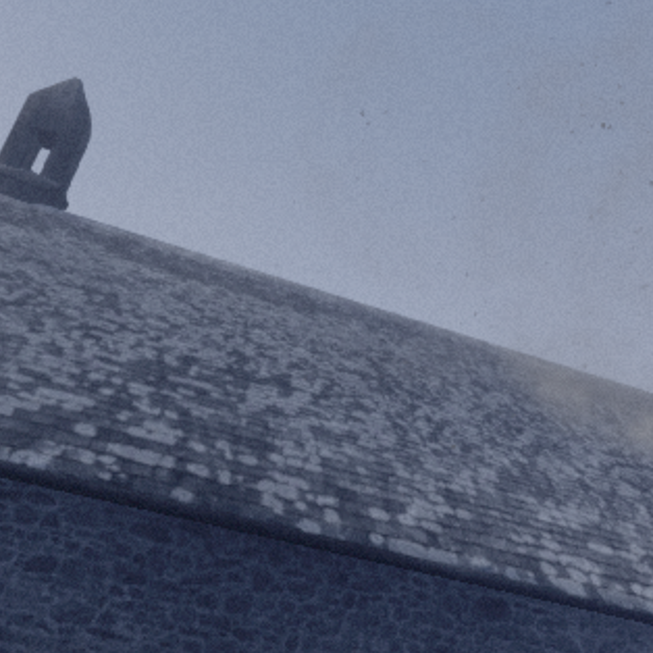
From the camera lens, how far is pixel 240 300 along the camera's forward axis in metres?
17.2

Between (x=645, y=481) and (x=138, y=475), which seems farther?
(x=645, y=481)

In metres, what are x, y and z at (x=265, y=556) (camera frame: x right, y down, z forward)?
(-0.90, 3.46, 10.78)

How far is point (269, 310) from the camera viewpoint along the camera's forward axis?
17.2 metres

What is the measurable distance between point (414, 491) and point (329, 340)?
523 centimetres

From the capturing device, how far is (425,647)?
11123 mm

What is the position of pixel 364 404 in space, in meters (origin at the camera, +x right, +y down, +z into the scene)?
(0.88, 1.62, 14.65)

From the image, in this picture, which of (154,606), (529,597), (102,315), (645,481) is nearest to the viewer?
(154,606)

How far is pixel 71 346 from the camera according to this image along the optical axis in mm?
12915

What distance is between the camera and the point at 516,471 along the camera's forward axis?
14460mm

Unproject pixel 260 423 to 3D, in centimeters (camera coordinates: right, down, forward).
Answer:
(-118, 174, 1277)

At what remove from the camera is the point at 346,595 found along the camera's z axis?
10970 mm

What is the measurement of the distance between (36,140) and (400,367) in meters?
11.9

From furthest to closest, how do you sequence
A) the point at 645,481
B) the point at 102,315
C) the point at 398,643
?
the point at 645,481 → the point at 102,315 → the point at 398,643

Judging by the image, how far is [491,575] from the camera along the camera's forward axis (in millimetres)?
11477

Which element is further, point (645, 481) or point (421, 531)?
point (645, 481)

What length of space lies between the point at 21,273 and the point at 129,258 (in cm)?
300

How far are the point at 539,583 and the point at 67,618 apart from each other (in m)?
7.41

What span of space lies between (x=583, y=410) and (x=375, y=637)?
9.96 meters

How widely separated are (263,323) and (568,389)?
9.20 metres

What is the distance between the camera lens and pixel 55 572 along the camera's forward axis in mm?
9994

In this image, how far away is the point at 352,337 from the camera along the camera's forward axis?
57.2 ft

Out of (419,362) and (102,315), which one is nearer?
(102,315)
